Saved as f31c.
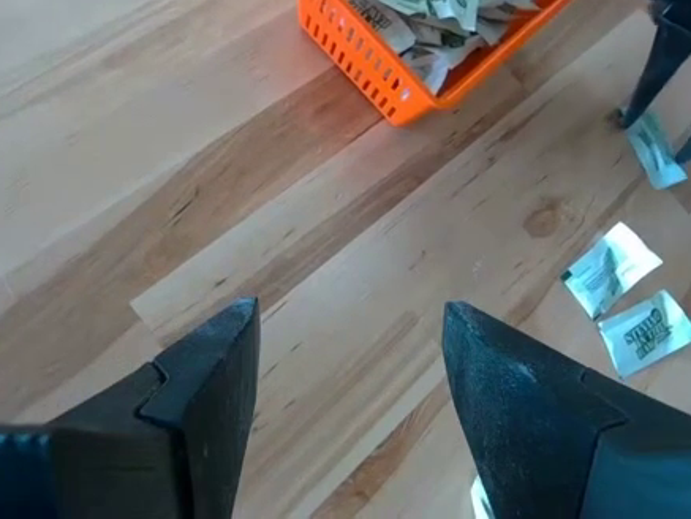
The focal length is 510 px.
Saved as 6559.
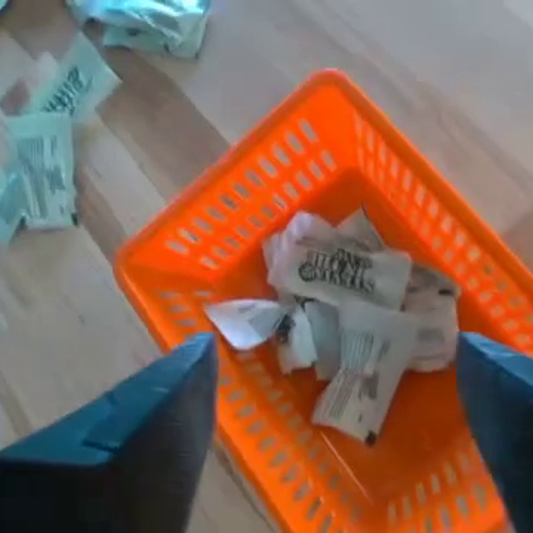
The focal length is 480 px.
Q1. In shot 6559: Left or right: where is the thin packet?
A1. left

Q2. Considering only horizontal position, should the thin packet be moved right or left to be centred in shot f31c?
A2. left

